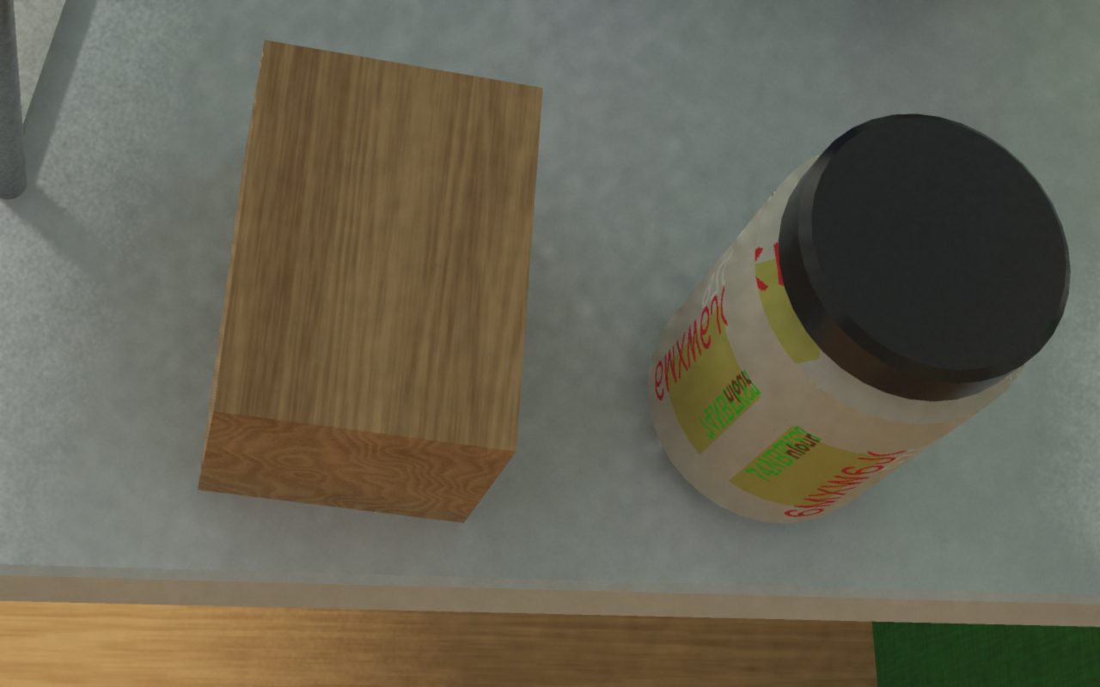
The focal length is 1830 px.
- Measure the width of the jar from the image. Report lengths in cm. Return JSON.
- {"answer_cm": 6.0}
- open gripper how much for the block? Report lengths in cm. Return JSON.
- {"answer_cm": 6.2}
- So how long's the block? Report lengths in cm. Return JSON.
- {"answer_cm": 10.0}
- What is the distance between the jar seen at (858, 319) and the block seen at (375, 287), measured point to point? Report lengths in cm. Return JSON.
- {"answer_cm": 9.9}
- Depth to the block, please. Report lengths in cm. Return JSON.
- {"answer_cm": 37.6}
